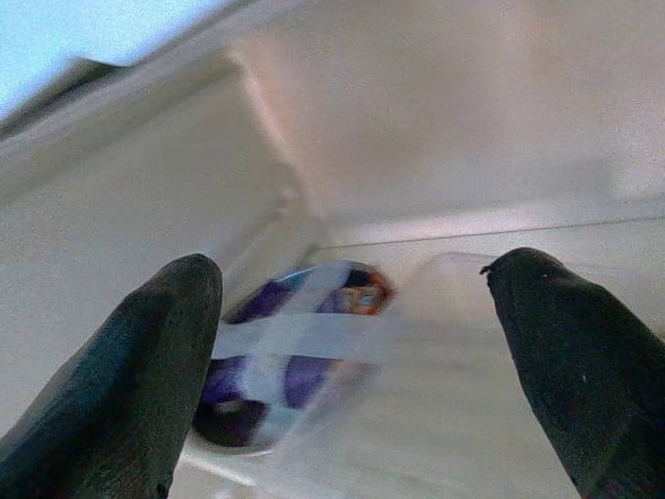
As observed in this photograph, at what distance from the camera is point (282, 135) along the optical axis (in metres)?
0.390

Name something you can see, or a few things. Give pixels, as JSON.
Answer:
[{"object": "container", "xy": [457, 343]}, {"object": "taped bowl", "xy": [286, 363]}]

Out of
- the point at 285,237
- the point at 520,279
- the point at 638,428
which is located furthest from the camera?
the point at 285,237

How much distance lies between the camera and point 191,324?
0.263 feet

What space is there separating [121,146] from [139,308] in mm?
251

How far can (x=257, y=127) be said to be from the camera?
37.2 cm

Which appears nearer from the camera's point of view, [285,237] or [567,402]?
[567,402]

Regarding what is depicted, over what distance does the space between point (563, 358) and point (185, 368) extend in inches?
2.63

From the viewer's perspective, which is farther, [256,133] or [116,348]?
[256,133]

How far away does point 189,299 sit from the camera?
0.268 feet

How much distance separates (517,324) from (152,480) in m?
0.072

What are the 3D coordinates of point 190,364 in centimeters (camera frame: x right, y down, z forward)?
(-2.6, 2.2, 7.8)

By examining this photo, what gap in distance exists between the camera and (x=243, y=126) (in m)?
0.361

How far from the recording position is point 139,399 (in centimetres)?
6.1

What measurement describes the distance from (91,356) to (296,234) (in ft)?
1.120

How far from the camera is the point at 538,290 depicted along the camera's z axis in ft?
0.266

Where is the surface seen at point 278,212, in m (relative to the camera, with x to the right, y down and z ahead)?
(-0.049, -0.031, 0.389)

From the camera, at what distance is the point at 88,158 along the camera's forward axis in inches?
10.47
